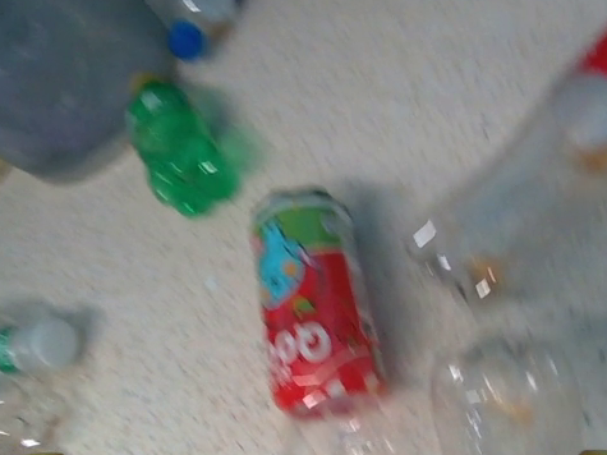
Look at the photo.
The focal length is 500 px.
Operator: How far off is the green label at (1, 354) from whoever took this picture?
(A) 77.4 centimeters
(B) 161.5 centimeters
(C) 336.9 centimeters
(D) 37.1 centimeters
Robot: D
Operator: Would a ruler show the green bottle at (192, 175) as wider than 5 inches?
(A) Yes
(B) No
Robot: B
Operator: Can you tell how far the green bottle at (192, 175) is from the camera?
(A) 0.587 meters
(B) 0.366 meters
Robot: B
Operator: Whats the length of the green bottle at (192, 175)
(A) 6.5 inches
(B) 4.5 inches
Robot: B
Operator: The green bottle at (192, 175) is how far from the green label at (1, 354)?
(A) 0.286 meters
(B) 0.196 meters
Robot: B
